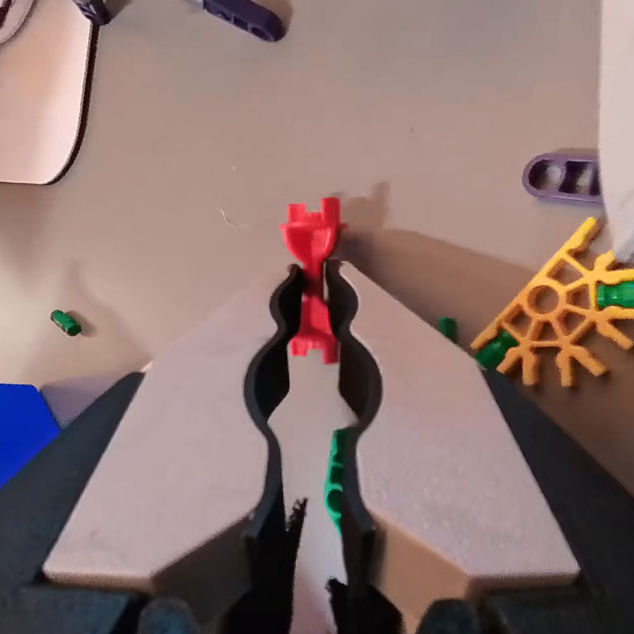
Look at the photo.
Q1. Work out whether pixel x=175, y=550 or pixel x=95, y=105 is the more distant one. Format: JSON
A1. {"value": "pixel x=95, y=105"}

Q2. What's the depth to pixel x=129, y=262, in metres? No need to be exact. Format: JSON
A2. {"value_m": 0.22}

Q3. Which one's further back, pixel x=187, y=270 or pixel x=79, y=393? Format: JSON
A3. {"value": "pixel x=79, y=393"}

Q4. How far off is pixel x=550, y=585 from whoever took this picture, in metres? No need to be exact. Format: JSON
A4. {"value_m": 0.06}

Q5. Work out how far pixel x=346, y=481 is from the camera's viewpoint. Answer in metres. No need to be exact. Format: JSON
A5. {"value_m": 0.07}

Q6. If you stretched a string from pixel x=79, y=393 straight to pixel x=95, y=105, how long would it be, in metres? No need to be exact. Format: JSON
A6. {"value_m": 0.13}

